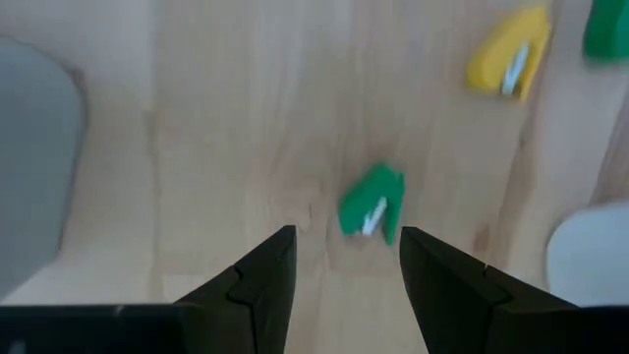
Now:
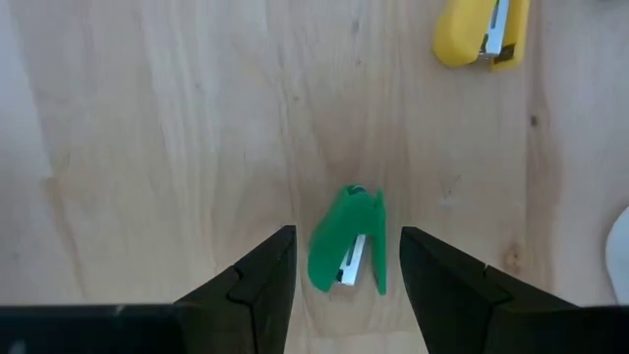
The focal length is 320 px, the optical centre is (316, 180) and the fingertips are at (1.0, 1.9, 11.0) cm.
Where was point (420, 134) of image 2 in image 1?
[440, 136]
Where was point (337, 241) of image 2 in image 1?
[364, 201]
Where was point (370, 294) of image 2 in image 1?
[377, 246]
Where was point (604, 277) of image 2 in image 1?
[542, 265]
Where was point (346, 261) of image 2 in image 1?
[369, 215]
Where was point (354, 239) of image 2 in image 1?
[377, 200]
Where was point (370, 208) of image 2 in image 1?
[392, 183]
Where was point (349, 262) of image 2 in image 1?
[371, 216]
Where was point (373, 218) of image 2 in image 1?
[394, 190]
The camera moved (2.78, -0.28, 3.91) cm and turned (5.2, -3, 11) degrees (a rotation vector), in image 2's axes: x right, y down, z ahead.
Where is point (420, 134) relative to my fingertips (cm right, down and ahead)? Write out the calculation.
In image 1: (440, 136)
Lens distortion: small
Without the rotation = (440, 136) rotated by (-5.2, 3, -11) degrees = (450, 140)
Shift in x = 450 − 420 = 30 px
Pixels from centre = 450 − 316 = 134 px
Depth = (focal length × move right − pixels from centre × move ahead) / shift = (320 × 2.78 − 134 × 3.91) / 30 = (889.6 − 523.94) / 30 = 365.66 / 30 = 12.2 cm
Right of the camera = (x − centre x) × depth / focal length = (420 − 316) × 12.2 / 320 = 4.0 cm
Down from the camera = (y − centre y) × depth / focal length = (134 − 180) × 12.2 / 320 = -1.8 cm
From the fingertips = (right, down, depth) − fingertips = (4.0, -1.8, 12.2) − (1.0, 1.9, 11.0) = (3.0, -3.7, 1.2) cm
Between the fingers? no
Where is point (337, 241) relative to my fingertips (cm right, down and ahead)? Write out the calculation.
In image 1: (364, 201)
Lens distortion: small
Without the rotation = (364, 201) rotated by (-5.2, 3, -11) degrees = (388, 219)
Shift in x = 388 − 337 = 51 px
Pixels from centre = 388 − 316 = 72 px
Depth = (focal length × move right − pixels from centre × move ahead) / shift = (320 × 2.78 − 72 × 3.91) / 51 = (889.6 − 281.52) / 51 = 608.08 / 51 = 11.9 cm
Right of the camera = (x − centre x) × depth / focal length = (337 − 316) × 11.9 / 320 = 0.8 cm
Down from the camera = (y − centre y) × depth / focal length = (241 − 180) × 11.9 / 320 = 2.3 cm
From the fingertips = (right, down, depth) − fingertips = (0.8, 2.3, 11.9) − (1.0, 1.9, 11.0) = (-0.2, 0.4, 0.9) cm
Between the fingers? maybe
